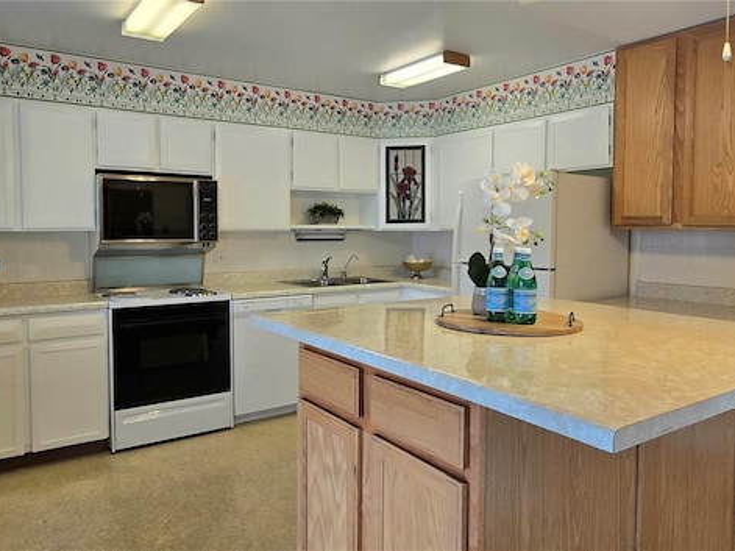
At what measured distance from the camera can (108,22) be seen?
3059mm

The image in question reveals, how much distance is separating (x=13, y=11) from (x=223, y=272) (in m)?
2.16

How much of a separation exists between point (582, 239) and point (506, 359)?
2268 mm

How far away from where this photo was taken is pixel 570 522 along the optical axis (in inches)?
60.8

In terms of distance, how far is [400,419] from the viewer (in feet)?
5.41

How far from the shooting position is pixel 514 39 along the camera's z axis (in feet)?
11.1

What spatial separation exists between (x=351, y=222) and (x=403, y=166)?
65 centimetres

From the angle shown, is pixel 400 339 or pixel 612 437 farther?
pixel 400 339

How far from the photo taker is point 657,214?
3.35 m

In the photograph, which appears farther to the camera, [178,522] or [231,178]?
[231,178]

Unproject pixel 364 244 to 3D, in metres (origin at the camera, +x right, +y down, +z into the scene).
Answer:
(-0.03, -0.28, 5.29)

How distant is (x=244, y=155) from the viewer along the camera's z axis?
4257 millimetres

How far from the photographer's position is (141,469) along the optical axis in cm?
332

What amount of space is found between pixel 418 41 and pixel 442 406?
2.53 meters

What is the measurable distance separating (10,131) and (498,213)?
295cm

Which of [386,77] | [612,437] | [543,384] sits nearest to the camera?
[612,437]

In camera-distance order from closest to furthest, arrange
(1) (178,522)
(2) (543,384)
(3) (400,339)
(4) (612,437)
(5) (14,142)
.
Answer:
(4) (612,437) → (2) (543,384) → (3) (400,339) → (1) (178,522) → (5) (14,142)

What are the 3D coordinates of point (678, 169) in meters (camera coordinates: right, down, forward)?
(1.70, -0.58, 3.26)

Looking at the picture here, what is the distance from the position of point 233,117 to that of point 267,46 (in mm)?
880

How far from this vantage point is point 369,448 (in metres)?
1.79

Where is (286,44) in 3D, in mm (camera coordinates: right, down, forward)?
(-475, -1351, 3454)

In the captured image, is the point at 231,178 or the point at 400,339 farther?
the point at 231,178

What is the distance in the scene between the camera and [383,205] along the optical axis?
497 centimetres
